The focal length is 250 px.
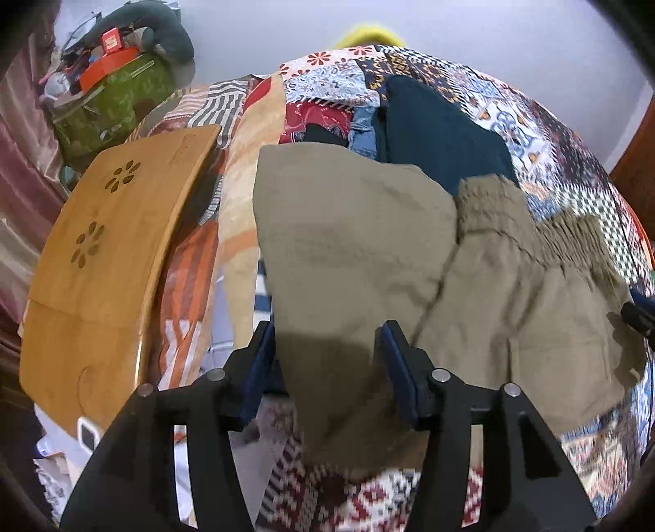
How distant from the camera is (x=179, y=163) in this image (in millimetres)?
298

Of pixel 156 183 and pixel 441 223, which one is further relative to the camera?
pixel 156 183

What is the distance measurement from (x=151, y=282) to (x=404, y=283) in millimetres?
241

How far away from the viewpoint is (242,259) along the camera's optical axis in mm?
206

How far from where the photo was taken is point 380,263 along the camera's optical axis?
0.400 ft

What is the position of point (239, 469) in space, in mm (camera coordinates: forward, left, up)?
(127, 64, -148)

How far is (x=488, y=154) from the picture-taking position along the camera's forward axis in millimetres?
211

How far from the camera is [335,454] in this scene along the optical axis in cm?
9.2

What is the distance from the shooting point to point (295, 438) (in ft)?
0.460

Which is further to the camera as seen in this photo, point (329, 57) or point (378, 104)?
point (329, 57)

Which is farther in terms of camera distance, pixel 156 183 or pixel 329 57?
pixel 329 57

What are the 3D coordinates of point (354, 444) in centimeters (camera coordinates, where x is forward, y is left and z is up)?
(9.2, -1.2, -8.2)

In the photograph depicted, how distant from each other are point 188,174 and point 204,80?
3.615 feet

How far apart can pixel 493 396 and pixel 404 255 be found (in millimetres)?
82

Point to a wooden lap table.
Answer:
(102, 254)

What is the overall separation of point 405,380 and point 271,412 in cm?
11.4

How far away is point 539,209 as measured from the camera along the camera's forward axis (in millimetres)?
233

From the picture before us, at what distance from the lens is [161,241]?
23.7 cm
